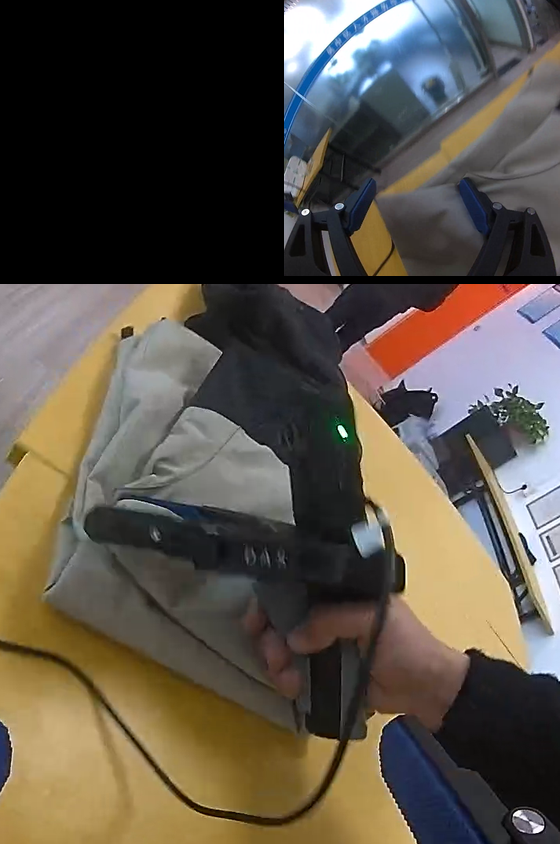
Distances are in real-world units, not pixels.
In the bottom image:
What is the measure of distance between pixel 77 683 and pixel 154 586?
0.287ft

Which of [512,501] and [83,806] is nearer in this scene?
[83,806]

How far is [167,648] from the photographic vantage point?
34.2 cm

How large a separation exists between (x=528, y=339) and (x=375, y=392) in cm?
152.2

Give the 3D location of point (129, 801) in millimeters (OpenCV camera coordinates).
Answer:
(-96, 158, 280)

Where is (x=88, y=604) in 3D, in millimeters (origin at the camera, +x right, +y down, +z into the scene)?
(-130, 27, 307)

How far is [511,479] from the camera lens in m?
2.97

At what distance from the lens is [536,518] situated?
2.71 metres

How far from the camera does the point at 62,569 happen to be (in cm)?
30.4

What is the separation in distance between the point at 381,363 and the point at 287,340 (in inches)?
180.16

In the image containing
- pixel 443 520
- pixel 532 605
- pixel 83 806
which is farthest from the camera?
pixel 532 605

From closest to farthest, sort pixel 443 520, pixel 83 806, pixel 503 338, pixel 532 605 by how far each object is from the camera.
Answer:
pixel 83 806 → pixel 443 520 → pixel 532 605 → pixel 503 338

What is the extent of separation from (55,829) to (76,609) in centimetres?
14.8

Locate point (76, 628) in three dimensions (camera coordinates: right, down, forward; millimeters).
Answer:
(-141, 45, 312)

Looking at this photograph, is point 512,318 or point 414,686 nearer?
point 414,686

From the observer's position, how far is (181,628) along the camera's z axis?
349mm

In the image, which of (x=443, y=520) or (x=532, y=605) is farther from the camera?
(x=532, y=605)

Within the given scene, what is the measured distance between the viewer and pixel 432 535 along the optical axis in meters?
1.08

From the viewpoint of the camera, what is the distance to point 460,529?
133.5 cm

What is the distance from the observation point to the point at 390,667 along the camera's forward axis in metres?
0.33

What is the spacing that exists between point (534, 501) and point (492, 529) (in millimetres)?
423

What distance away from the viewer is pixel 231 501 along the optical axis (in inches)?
15.51

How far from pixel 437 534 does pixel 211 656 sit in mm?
878
